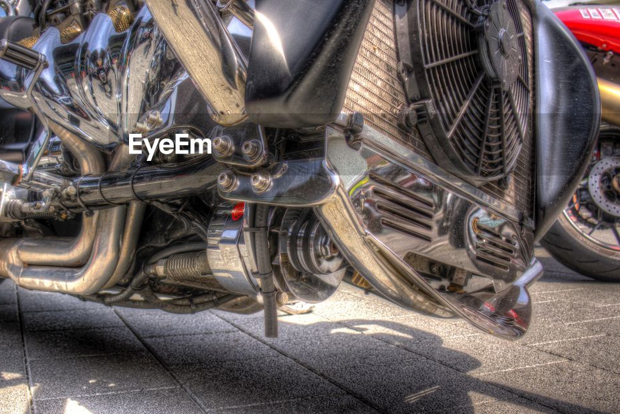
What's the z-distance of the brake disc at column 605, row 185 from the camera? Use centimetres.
Roughly 327.5 centimetres from the viewpoint.
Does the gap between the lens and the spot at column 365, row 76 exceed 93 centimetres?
yes
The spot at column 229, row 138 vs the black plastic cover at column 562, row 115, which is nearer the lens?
The spot at column 229, row 138.
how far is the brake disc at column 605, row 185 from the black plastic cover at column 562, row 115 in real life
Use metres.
About 1.336 metres, straight-line.
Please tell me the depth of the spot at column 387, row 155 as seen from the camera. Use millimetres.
I'd estimate 1513 millimetres.
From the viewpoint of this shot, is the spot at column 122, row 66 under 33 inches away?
no
